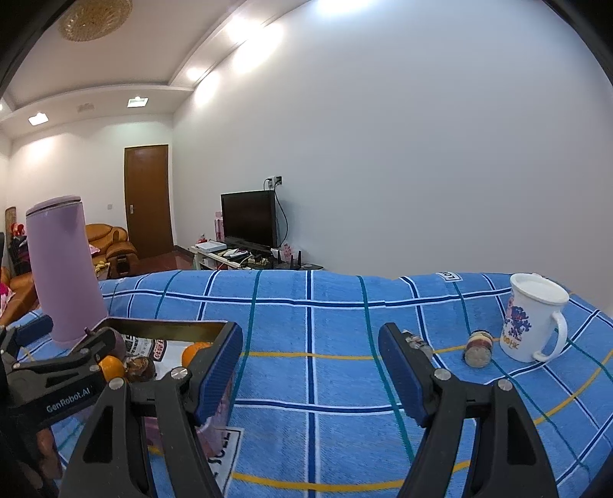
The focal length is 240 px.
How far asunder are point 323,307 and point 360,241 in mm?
1146

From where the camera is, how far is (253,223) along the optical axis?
6.111ft

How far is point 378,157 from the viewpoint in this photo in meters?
1.194

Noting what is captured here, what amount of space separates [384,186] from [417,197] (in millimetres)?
205

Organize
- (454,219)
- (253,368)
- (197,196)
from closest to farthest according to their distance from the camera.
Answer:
(253,368) < (454,219) < (197,196)

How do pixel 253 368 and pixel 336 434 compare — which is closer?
pixel 336 434

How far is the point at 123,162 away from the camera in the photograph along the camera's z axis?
111.10 inches

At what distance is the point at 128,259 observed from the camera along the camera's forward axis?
94.31 inches

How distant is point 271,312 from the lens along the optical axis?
0.310 metres

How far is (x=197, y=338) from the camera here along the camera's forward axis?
0.845 ft

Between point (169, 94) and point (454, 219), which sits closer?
point (454, 219)

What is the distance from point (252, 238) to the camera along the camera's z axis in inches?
75.25

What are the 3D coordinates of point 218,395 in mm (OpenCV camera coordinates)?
(-36, 53, 79)

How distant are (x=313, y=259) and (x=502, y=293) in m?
1.430

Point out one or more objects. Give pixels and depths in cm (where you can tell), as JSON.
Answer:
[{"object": "white printed mug", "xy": [531, 318]}, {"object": "tin", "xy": [169, 326], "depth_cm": 24.7}, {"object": "small cork-like cylinder", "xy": [479, 347], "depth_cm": 20.5}]

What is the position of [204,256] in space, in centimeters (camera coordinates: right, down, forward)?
(-103.8, -7.6, 216.7)

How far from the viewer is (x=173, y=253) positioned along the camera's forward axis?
12.385ft
